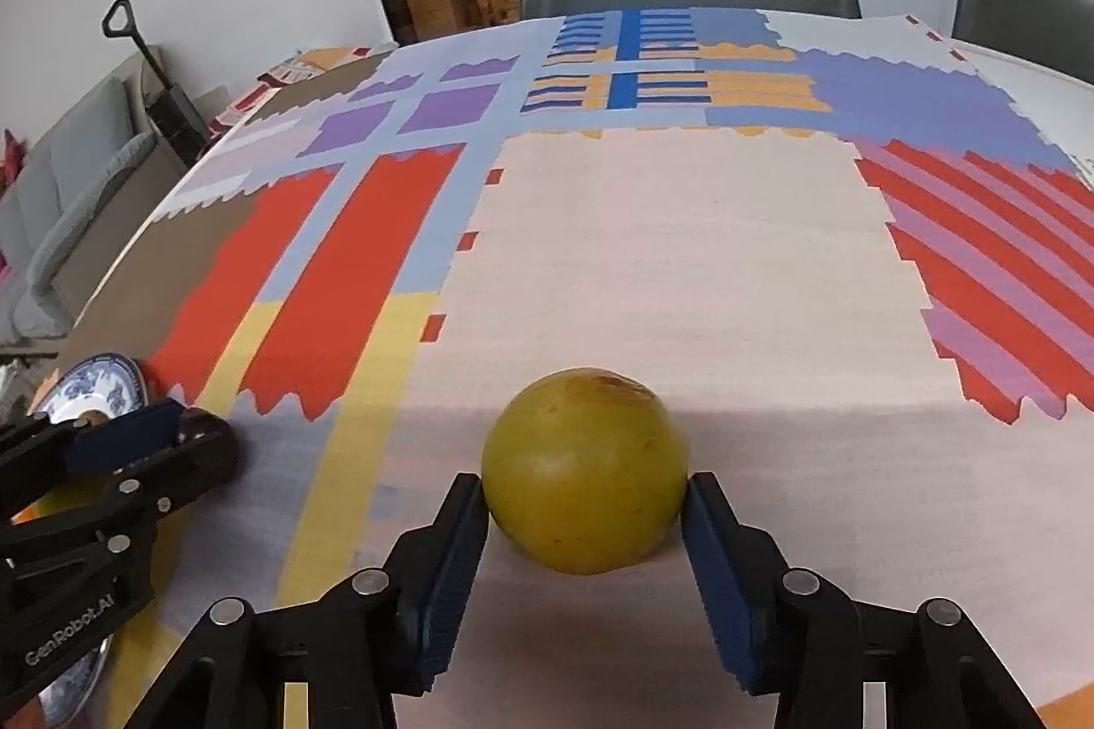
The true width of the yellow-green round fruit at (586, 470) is 0.05 m.
